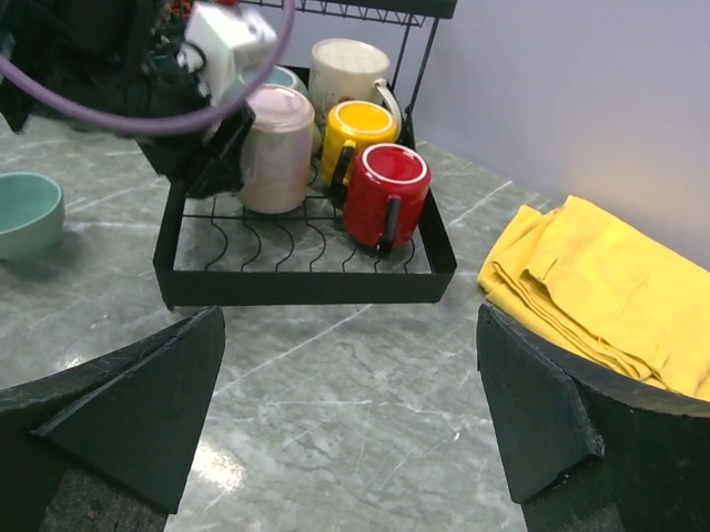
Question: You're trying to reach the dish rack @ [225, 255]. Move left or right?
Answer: left

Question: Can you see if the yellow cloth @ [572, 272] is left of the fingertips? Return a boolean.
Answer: false

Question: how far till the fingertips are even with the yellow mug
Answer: 0.361 m

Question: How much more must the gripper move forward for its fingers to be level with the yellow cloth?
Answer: 0.243 m

